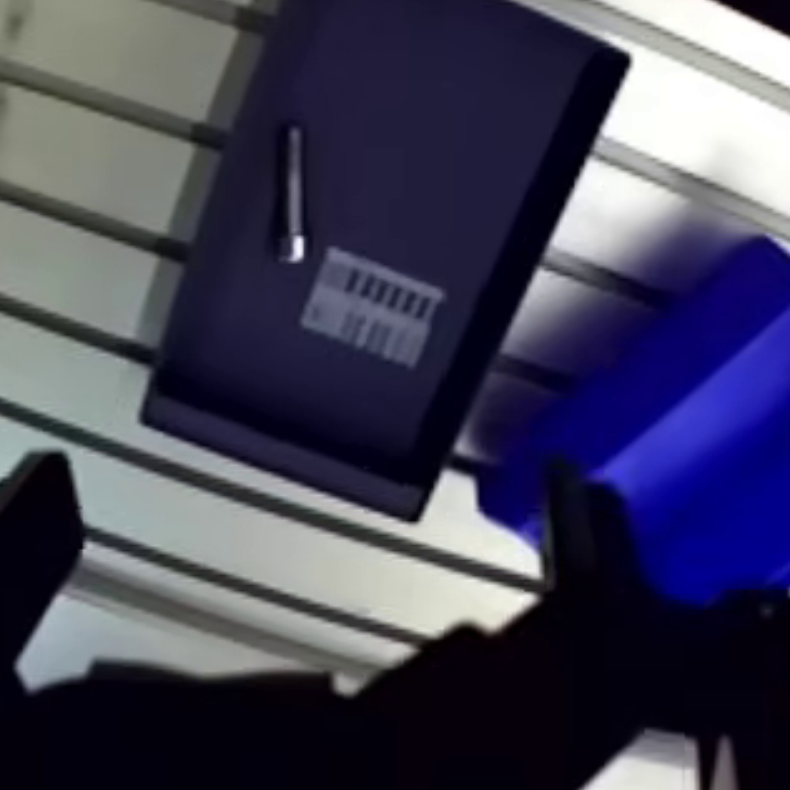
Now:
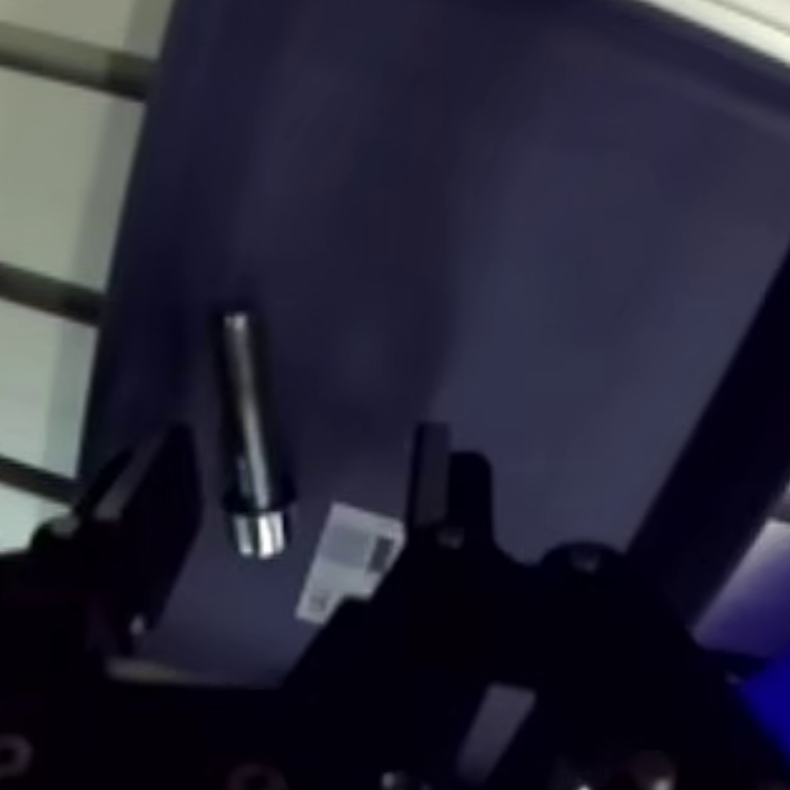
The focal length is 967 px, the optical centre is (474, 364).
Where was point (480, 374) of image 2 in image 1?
[410, 174]
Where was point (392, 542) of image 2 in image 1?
[359, 273]
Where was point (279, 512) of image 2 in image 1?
[303, 237]
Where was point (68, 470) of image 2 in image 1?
[187, 237]
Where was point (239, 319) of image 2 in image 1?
[295, 132]
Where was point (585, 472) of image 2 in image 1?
[463, 232]
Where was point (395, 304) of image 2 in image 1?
[371, 135]
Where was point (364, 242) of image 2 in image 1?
[358, 103]
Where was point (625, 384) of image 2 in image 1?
[483, 182]
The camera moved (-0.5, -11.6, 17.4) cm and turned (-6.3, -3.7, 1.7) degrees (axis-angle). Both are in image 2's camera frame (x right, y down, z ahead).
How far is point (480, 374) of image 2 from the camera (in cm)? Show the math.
Same point in image 1: (410, 174)
Lens distortion: small
With the camera's turn undone = (410, 174) rotated by (6.3, 3.7, -1.7) degrees = (464, 62)
Shift in y = 62 − 374 = -312 px
Pixels from centre = 62 − 364 = -302 px
Depth = (focal length × move down − pixels from centre × move ahead) ÷ shift = (967 × (-11.6) − (-302) × 17.4) ÷ (-312) = (-11217.2 − (-5254.8)) ÷ (-312) = -5962.4 ÷ (-312) = 19.1 cm
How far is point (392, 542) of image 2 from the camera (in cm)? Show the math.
Same point in image 1: (359, 273)
Lens distortion: small
With the camera's turn undone = (359, 273) rotated by (6.3, 3.7, -1.7) degrees = (416, 168)
Shift in y = 168 − 542 = -374 px
Pixels from centre = 168 − 364 = -196 px
Depth = (focal length × move down − pixels from centre × move ahead) ÷ shift = (967 × (-11.6) − (-196) × 17.4) ÷ (-374) = (-11217.2 − (-3410.4)) ÷ (-374) = -7806.8 ÷ (-374) = 20.9 cm
